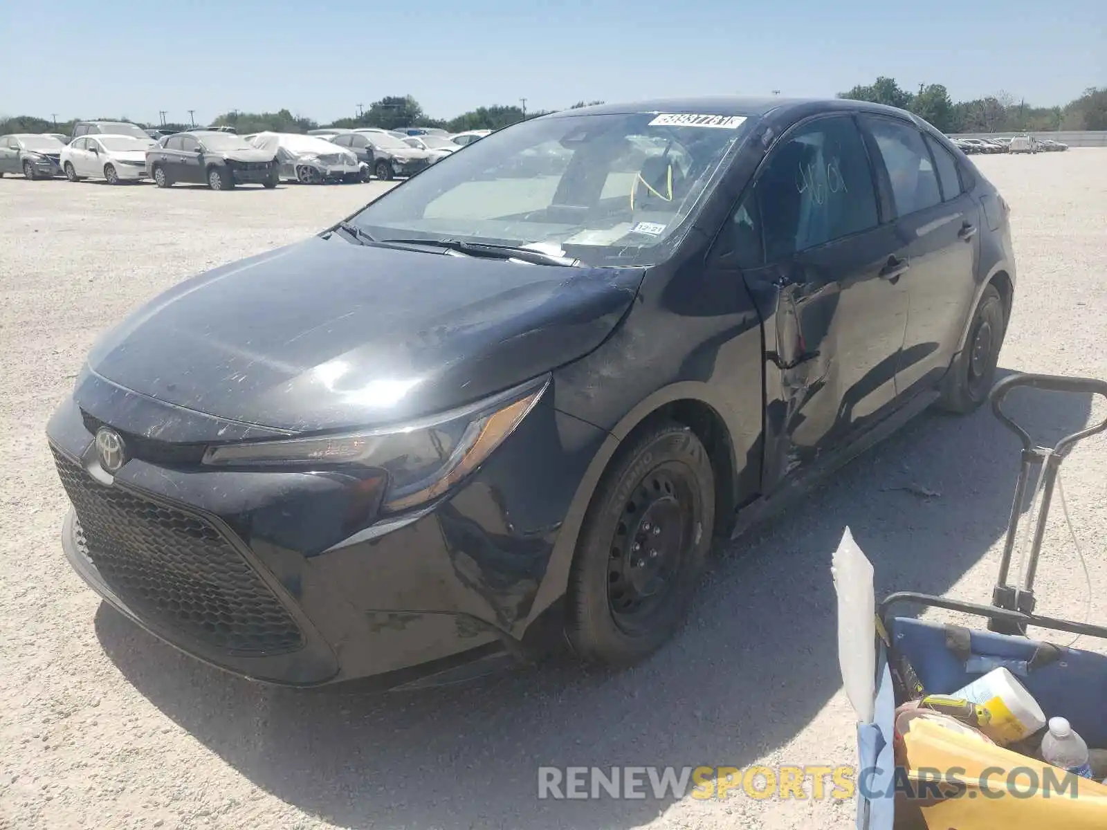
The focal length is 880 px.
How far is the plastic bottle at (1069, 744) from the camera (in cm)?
191.4
